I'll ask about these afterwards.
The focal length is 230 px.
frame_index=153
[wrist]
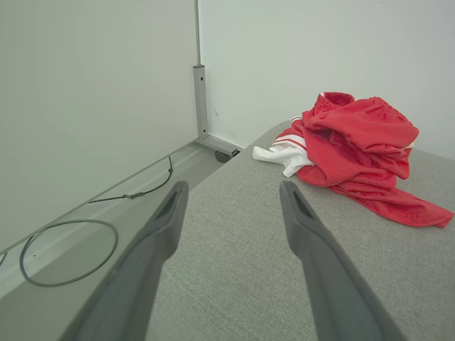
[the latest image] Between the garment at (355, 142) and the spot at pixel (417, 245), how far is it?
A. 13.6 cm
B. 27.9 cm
A
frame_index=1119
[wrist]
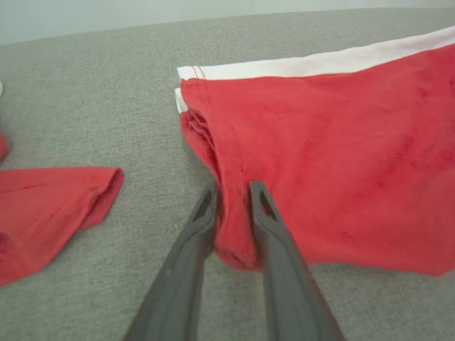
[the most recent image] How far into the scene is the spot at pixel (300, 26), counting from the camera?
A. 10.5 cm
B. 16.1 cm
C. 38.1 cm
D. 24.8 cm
D
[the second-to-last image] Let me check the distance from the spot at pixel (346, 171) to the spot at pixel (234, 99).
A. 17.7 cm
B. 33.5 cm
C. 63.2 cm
C
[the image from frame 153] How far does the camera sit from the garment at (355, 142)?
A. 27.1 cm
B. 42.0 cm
A
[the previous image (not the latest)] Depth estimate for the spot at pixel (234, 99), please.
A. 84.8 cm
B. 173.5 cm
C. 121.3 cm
A
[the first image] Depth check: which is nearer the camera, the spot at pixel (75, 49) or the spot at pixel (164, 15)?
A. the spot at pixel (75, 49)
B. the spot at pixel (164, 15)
A
